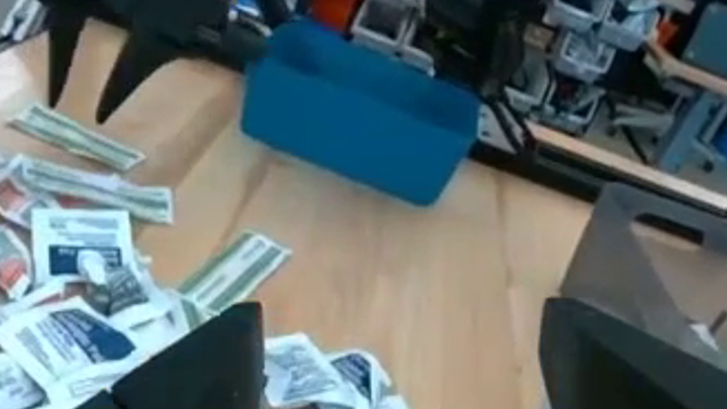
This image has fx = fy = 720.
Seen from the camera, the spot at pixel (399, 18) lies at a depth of 92.4 in.
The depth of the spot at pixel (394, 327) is 16.8 in.
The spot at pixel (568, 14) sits 82.5 in from the camera.
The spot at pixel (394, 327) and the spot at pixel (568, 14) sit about 73.6 in from each other.
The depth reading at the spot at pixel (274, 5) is 26.1 in.
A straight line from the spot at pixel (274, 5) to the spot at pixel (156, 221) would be 12.1 in long.
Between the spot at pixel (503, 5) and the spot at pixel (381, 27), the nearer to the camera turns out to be the spot at pixel (503, 5).
